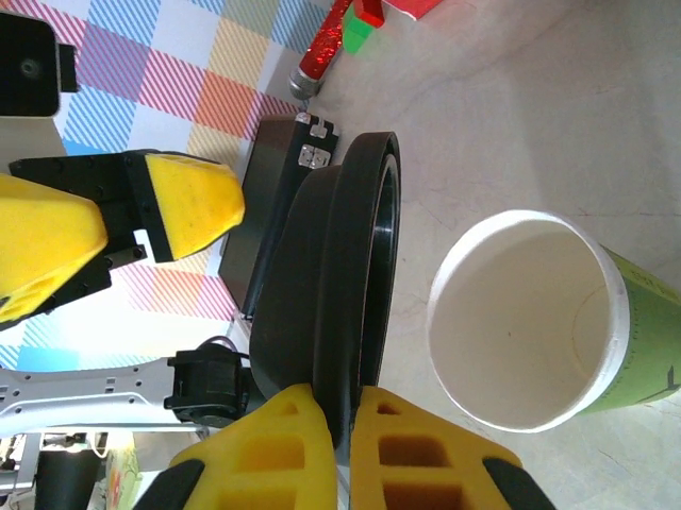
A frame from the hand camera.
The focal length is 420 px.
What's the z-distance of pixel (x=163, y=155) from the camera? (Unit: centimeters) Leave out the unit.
22
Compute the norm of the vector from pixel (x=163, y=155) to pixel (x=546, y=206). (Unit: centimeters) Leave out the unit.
24
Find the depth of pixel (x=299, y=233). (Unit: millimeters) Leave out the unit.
97
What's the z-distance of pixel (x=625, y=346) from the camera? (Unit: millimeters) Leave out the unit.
139
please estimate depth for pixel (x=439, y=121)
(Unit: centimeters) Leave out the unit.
40
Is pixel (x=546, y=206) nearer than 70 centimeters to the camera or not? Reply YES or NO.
YES
